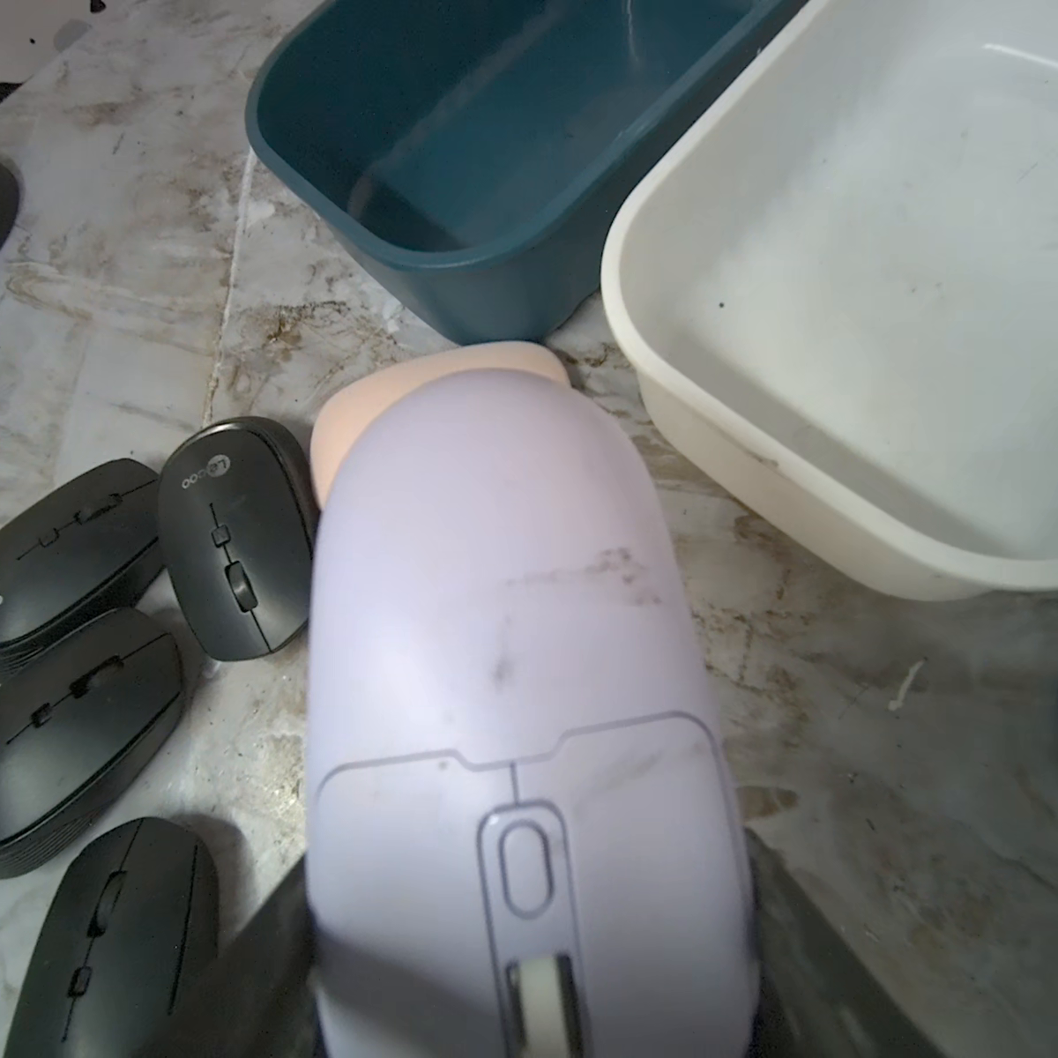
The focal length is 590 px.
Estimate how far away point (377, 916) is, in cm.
6.6
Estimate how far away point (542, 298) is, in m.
0.217
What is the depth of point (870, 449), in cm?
20.8
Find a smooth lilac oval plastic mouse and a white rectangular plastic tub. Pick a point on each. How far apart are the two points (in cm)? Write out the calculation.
Smooth lilac oval plastic mouse: pixel (502, 642), depth ≈ 7.1 cm
White rectangular plastic tub: pixel (987, 275), depth ≈ 21.9 cm
Offset across the image ≈ 19.7 cm
Depth offset = 21.9 − 7.1 = 14.8 cm
Total distance = √(offset across the image² + depth offset²) = √(19.7² + 14.8²) = 24.6 cm
